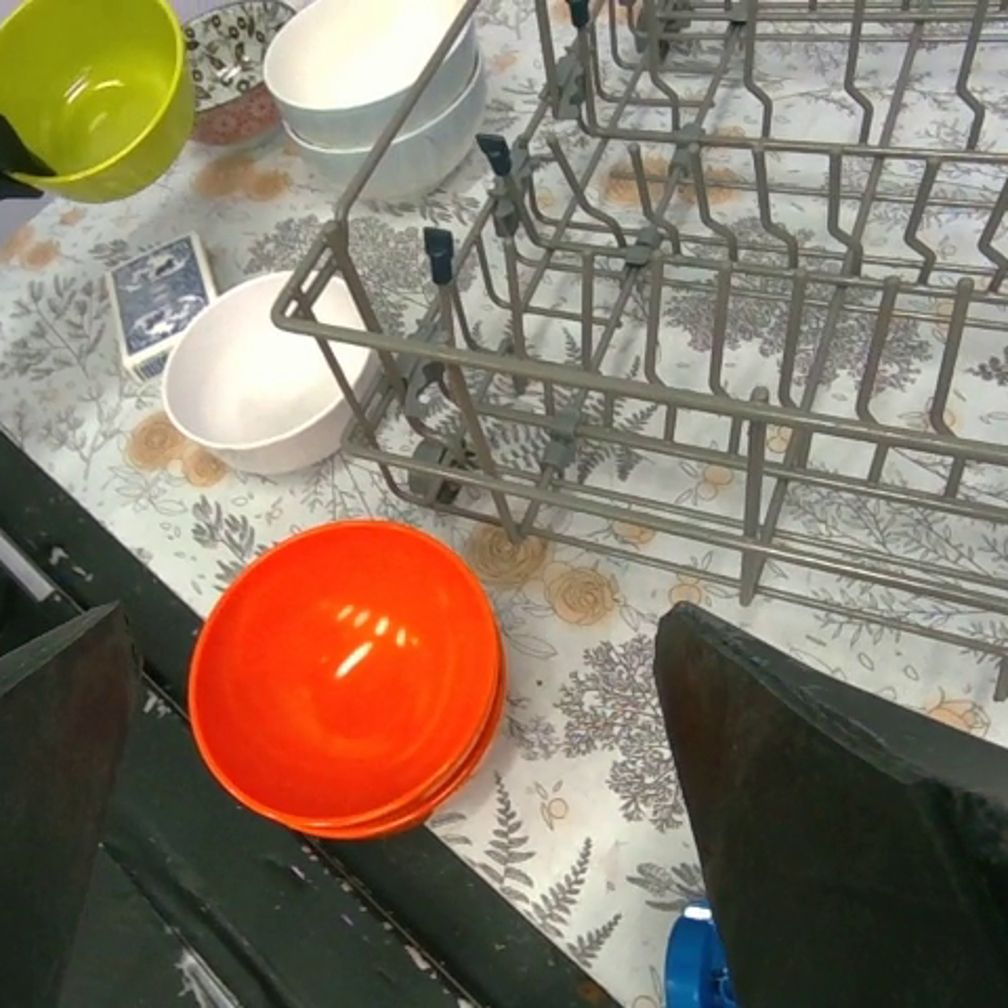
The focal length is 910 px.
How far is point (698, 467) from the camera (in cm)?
40.6
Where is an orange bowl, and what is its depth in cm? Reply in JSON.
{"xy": [347, 677], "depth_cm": 34.4}
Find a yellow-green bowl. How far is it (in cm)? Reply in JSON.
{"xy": [89, 82], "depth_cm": 45.8}
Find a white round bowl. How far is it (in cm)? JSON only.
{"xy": [347, 53], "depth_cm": 52.3}
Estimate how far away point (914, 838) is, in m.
0.074
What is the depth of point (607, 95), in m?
0.507
